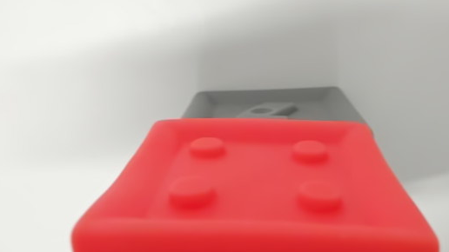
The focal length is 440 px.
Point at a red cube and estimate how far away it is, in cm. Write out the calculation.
Location: (237, 224)
Edges: (77, 225), (428, 225)
Size in the image = 428 - 77 = 351 px
Physical size ≈ 5.4 cm
Distance = focal length × physical size / size in the image = 440 × 5.4 / 351 = 6.8 cm
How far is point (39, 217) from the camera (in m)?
0.181
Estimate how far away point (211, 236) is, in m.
0.066
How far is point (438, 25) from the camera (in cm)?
15.7
